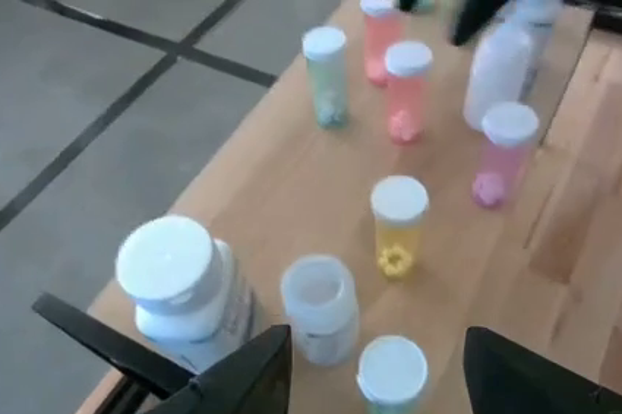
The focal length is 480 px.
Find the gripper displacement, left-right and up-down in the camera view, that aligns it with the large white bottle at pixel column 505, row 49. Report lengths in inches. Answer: Right by 3.3 inches, up by 3.2 inches.
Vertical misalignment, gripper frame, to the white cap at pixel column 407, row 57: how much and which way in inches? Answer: Up by 3.0 inches.
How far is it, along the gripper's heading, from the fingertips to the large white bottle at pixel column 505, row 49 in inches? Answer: Around 8.1 inches.
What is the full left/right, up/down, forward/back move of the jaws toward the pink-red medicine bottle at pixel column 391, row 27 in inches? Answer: Right by 0.8 inches, up by 3.9 inches, forward by 10.0 inches.
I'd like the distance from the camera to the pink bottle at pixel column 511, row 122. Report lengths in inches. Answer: Around 9.6 inches.
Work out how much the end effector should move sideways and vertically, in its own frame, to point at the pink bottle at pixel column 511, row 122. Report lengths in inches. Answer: Right by 3.0 inches, up by 1.7 inches.
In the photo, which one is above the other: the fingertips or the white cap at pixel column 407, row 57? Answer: The white cap at pixel column 407, row 57.
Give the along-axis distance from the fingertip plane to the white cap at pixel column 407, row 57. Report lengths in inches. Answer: Around 7.9 inches.
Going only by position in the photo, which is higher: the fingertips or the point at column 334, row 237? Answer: The point at column 334, row 237.
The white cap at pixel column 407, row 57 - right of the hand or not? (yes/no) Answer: Yes.
